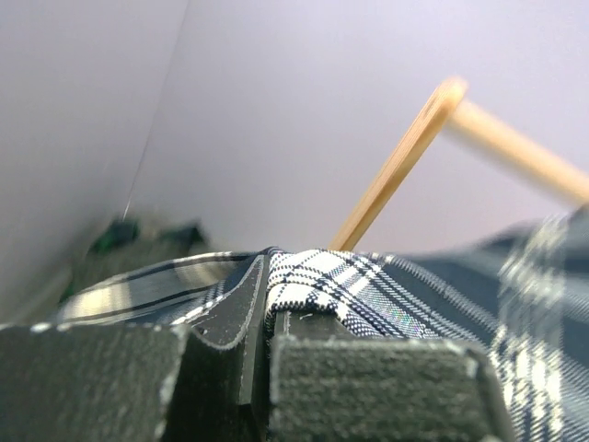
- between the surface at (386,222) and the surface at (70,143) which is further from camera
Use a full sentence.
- Comparing the surface at (70,143) and the surface at (386,222), the more distant object is the surface at (386,222).
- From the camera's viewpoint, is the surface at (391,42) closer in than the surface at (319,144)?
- Yes
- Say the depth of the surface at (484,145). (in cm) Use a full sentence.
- In camera coordinates, the surface at (484,145) has a depth of 41.0 centimeters.
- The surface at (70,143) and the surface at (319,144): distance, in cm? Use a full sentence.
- The vector from the surface at (70,143) to the surface at (319,144) has a length of 41.4 centimeters.
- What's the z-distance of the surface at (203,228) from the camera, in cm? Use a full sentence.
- Seen from the camera, the surface at (203,228) lies at a depth of 81.9 centimeters.
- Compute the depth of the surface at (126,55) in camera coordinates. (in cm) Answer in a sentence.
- The distance between the camera and the surface at (126,55) comes out to 49.4 centimeters.
